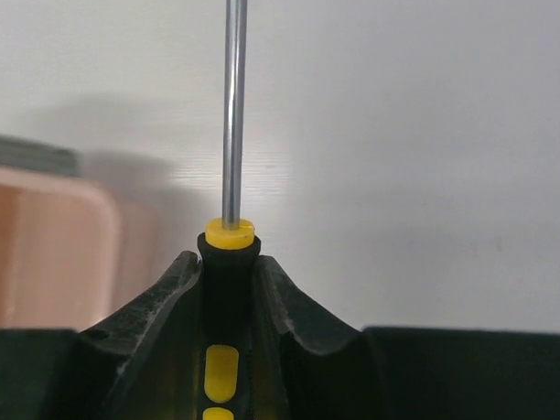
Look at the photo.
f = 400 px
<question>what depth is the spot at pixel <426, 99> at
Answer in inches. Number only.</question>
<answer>15.4</answer>
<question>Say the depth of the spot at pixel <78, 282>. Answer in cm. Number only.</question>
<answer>40.7</answer>
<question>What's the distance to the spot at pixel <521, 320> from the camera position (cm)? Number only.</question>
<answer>39.9</answer>
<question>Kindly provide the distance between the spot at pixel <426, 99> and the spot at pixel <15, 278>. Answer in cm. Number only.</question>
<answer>47.3</answer>
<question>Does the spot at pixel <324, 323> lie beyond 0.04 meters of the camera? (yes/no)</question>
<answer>yes</answer>
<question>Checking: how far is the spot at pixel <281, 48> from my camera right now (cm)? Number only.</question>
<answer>39.4</answer>
